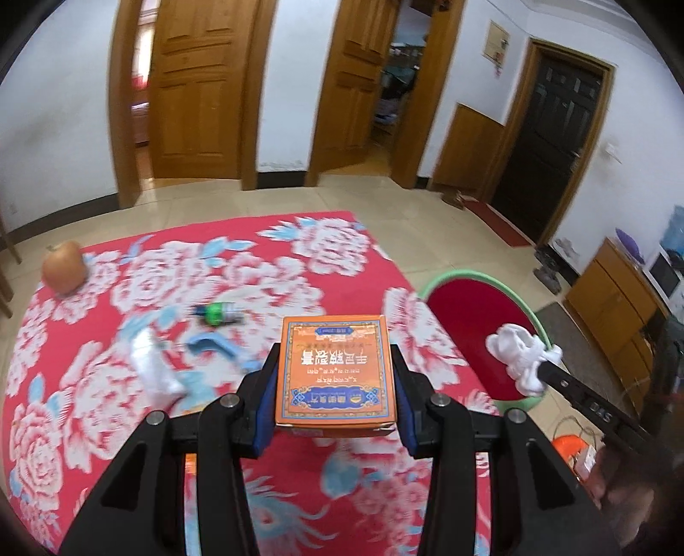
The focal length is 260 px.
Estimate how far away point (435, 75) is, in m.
1.435
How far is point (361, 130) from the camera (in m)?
2.134
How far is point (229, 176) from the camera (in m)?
1.705
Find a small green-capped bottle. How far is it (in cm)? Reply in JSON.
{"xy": [218, 314], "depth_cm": 22.2}
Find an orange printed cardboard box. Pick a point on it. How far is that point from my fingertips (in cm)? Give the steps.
Where the fingertips would meet: pixel (338, 351), depth ≈ 13.1 cm
Orange printed cardboard box: pixel (336, 370), depth ≈ 9.4 cm
Forward = object depth − fingertip depth = 9.4 − 13.1 = -3.7 cm
Right of the fingertips ≈ -0.1 cm
Down from the fingertips ≈ -0.2 cm
Straight-line distance = √(forward² + right² + down²) = √((-3.7)² + (-0.1)² + (-0.2)²) = 3.7 cm
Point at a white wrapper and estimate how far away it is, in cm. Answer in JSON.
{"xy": [152, 370], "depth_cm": 15.6}
